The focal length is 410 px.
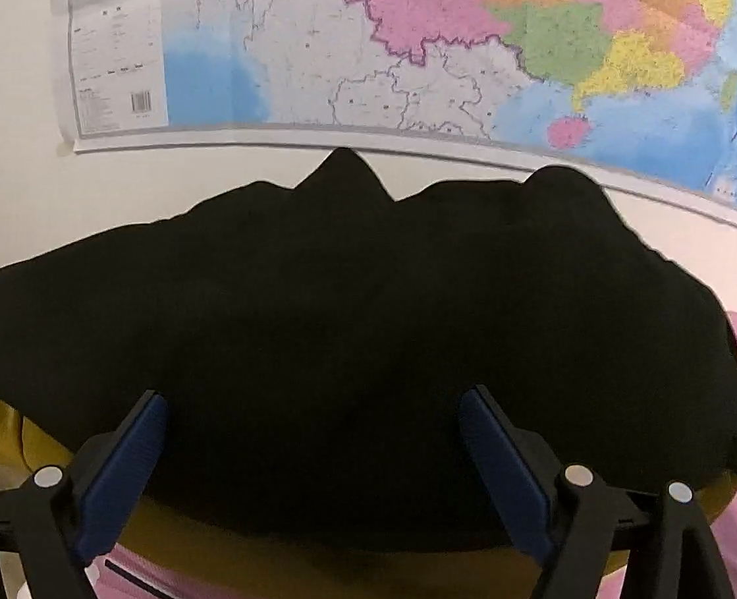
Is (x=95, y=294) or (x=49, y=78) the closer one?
(x=95, y=294)

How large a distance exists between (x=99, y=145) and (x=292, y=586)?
1.498 feet

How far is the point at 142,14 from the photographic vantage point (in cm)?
27.4

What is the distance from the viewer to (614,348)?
126 mm

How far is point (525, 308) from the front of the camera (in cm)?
13.2

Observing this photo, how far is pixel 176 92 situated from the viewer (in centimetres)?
31.8

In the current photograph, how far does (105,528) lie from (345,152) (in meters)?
0.24

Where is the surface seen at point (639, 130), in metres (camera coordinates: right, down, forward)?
(0.241, -0.139, 0.272)

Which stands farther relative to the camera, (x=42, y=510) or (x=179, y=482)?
(x=179, y=482)

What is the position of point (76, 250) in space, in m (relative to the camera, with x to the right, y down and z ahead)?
(-0.165, -0.027, 0.186)

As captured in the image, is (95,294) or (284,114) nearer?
(95,294)

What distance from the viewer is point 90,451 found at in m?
0.07

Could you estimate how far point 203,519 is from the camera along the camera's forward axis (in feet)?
0.36

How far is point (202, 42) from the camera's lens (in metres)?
0.29

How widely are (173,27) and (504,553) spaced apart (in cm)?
43.9

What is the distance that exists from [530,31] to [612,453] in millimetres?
298

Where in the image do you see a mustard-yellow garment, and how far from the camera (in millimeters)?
(377,576), 115 millimeters

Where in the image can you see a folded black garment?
(344, 306)

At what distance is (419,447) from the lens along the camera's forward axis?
10.6cm
